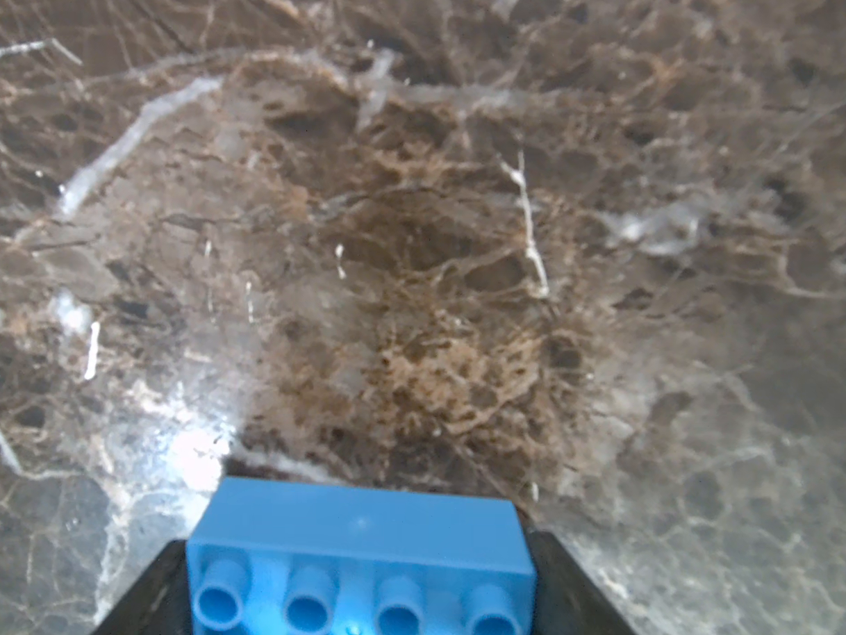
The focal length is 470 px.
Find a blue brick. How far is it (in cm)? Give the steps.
Pixel: (364, 597)
Endpoints: (191, 589), (531, 617)
Size in pixels = sqrt((531 - 191)^2 + (617 - 589)^2) = 341 px
Real size: about 6.0 cm
Distance from the camera = focal length * real size / size in pixels = 470 * 6.0 / 341 = 8.3 cm
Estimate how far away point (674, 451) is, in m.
0.10
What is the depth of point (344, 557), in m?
0.08
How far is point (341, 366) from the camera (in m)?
0.10
